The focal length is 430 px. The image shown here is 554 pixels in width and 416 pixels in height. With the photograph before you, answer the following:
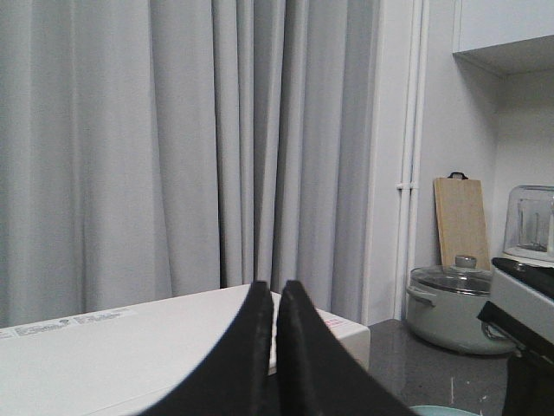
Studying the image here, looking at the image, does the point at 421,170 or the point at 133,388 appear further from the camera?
the point at 421,170

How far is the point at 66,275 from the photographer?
1.947 ft

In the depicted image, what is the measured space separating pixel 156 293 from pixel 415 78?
2.576 feet

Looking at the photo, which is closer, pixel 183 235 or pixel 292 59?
pixel 183 235

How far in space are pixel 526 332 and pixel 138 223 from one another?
510 mm

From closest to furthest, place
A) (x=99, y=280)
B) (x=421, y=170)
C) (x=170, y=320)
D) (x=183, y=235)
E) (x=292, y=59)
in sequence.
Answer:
1. (x=170, y=320)
2. (x=99, y=280)
3. (x=183, y=235)
4. (x=292, y=59)
5. (x=421, y=170)

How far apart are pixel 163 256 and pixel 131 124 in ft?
0.670

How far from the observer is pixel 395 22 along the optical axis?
3.316 feet

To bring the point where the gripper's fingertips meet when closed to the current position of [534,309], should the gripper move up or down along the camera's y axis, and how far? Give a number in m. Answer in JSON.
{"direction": "down", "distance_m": 0.039}

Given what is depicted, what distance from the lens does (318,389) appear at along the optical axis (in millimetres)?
66

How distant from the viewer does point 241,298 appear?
543mm

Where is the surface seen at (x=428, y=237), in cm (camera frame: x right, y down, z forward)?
(40.1, 12.6, 114.2)

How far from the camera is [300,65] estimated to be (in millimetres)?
798

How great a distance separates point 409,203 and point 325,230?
30.0 cm

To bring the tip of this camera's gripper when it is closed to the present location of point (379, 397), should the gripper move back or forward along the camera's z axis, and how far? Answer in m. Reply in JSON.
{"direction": "back", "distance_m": 0.052}

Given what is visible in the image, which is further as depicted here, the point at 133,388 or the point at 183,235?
the point at 183,235

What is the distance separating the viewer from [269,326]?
0.088 meters

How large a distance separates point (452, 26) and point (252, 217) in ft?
2.643

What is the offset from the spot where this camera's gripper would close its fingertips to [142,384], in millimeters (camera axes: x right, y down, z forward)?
(-98, 108, 199)

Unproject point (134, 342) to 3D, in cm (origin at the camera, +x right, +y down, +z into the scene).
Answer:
(-12.9, 13.8, 39.0)

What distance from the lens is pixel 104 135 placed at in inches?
23.52

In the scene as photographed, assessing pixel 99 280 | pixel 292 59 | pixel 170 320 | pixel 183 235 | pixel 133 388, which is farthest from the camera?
pixel 292 59

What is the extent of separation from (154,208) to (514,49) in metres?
1.006

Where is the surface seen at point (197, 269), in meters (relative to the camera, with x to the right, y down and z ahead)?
(-0.131, 0.129, 0.705)

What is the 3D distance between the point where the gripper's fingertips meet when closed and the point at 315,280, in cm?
78.8

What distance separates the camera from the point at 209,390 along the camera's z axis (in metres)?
0.066

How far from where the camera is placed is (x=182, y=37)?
66.9cm
